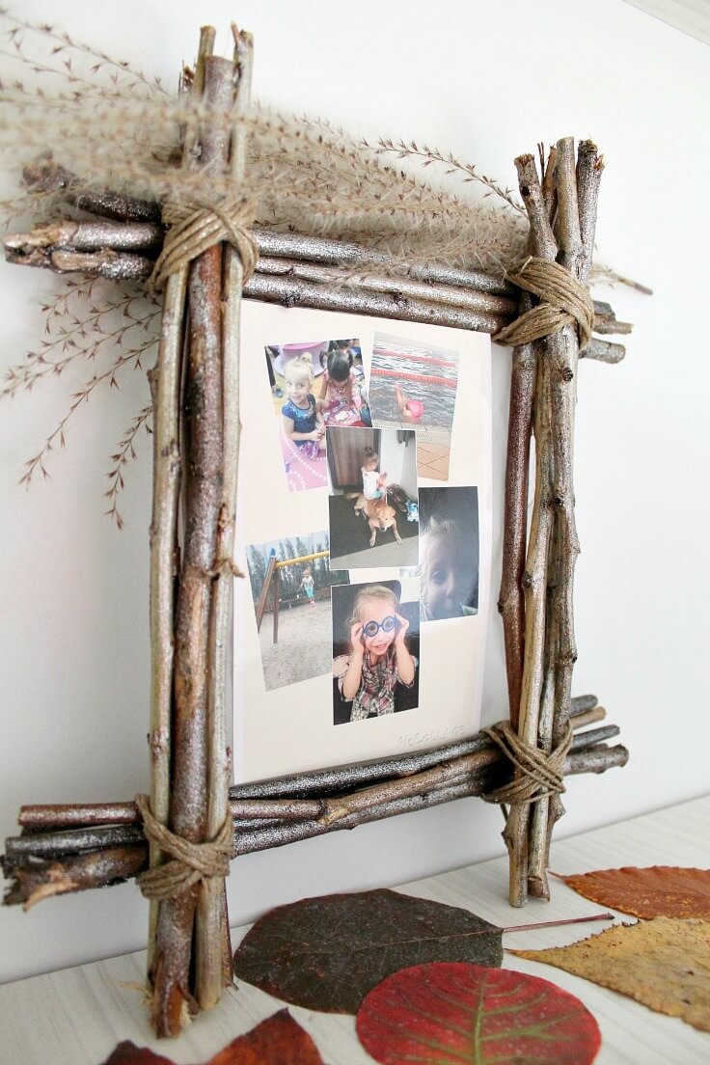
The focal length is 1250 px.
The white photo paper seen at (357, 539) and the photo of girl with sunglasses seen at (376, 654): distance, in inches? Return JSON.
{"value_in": 2.0}
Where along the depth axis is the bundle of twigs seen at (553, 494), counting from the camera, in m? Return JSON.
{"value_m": 0.561}
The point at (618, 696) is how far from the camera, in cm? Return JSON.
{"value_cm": 65.8}
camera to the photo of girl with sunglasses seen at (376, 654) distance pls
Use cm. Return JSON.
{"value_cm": 53.7}
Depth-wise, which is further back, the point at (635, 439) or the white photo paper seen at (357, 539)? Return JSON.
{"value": "point at (635, 439)"}
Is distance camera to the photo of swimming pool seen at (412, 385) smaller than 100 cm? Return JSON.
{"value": true}
